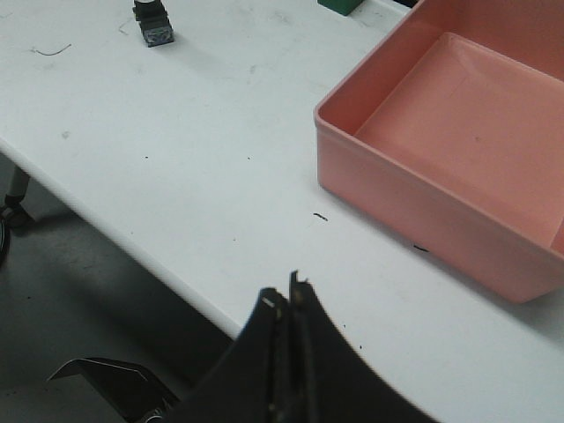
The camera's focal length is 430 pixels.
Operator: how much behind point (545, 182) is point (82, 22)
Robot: about 0.121 meters
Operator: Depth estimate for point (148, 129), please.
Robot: about 0.476 meters
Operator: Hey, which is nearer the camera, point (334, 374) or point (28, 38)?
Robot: point (334, 374)
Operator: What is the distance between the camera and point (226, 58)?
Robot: about 0.540 meters
